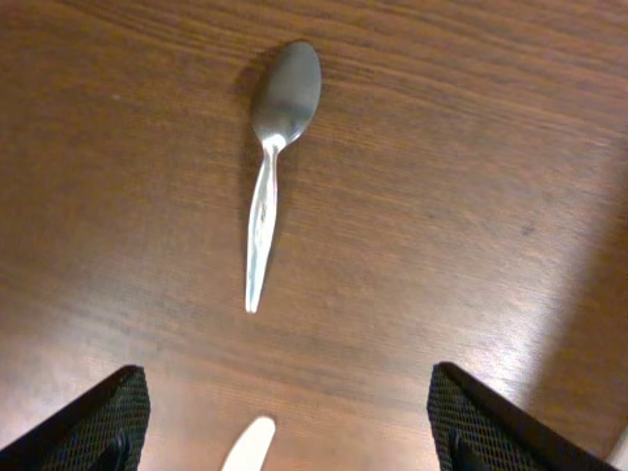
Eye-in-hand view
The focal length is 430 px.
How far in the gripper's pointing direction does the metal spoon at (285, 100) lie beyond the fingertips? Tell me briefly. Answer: Roughly 114 mm.
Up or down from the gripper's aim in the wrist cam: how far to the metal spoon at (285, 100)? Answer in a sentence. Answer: It's 45 mm up.
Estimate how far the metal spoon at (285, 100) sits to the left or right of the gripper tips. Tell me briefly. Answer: About 2 mm left.
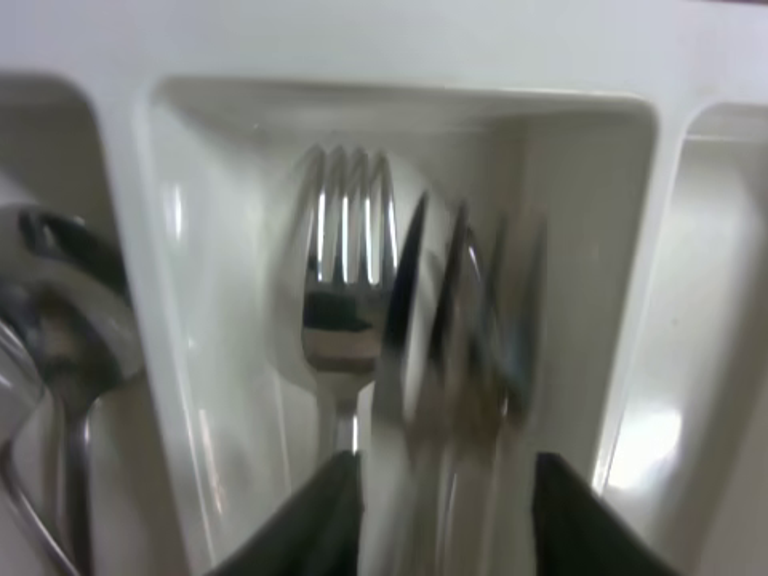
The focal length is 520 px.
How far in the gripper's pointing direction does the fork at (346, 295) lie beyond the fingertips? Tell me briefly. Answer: Roughly 58 mm.
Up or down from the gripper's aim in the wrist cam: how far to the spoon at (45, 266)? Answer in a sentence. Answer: It's 27 mm up.
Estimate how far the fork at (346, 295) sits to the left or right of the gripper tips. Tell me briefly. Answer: About 26 mm left.
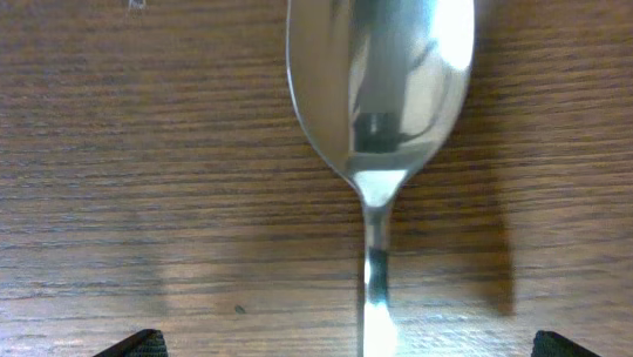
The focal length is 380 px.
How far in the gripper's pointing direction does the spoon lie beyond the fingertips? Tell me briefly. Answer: Roughly 16 mm.
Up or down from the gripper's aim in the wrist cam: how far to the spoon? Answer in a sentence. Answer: It's 68 mm up.
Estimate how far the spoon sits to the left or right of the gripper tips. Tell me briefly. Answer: About 8 mm right.
